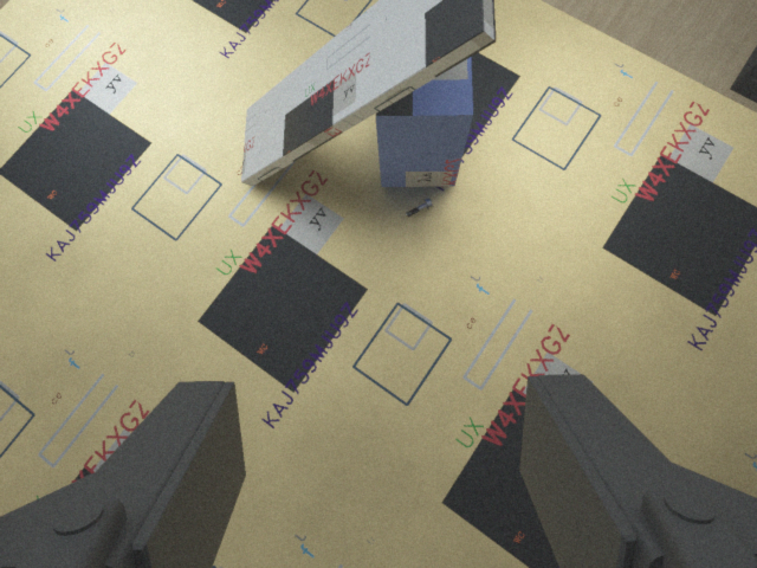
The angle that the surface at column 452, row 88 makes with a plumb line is 90 deg.
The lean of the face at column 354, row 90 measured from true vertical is 46 deg.
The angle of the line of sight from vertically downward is 14 deg.
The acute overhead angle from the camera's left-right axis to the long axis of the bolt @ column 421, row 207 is 27 deg.
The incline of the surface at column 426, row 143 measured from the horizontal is 90 deg.
